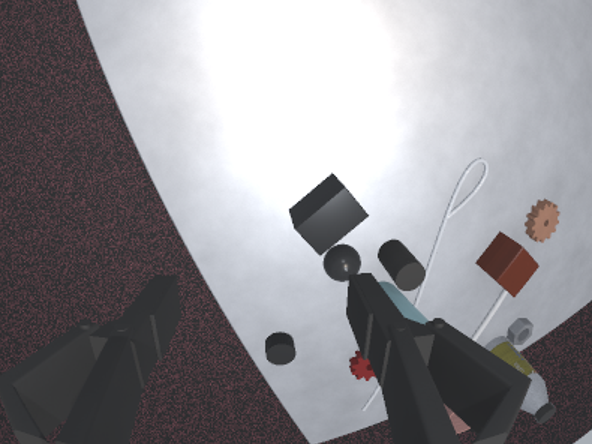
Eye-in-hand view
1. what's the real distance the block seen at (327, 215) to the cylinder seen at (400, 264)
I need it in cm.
9.6
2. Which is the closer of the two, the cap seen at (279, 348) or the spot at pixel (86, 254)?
cap seen at (279, 348)
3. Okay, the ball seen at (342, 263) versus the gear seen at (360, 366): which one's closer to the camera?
ball
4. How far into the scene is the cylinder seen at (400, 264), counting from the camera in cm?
34.6
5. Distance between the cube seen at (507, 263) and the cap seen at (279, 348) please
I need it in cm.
28.7
